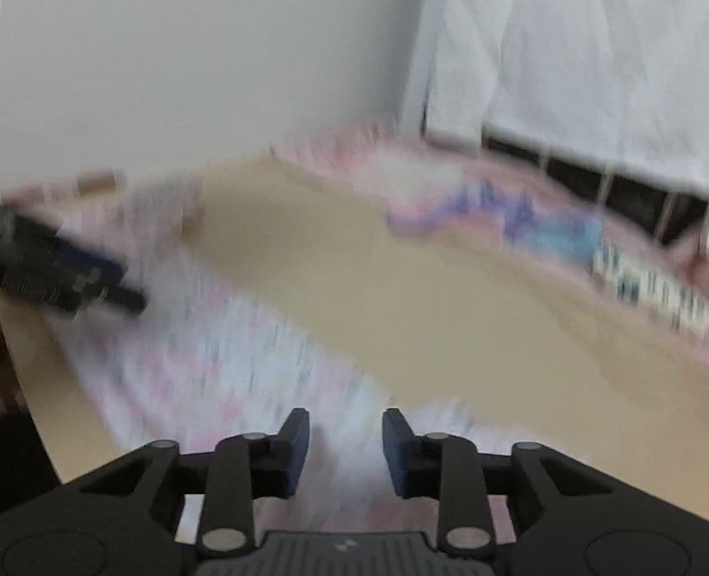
Q1. what depth is the white wall @ (182, 51) at
Roughly is fine. Don't guess: give skip if it isn't shown.
A1. 51 centimeters.

Q2. Next: the spot at pixel (103, 410) or the spot at pixel (613, 52), which is closer to the camera?
A2. The spot at pixel (103, 410).

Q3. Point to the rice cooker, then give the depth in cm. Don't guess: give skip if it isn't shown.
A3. skip

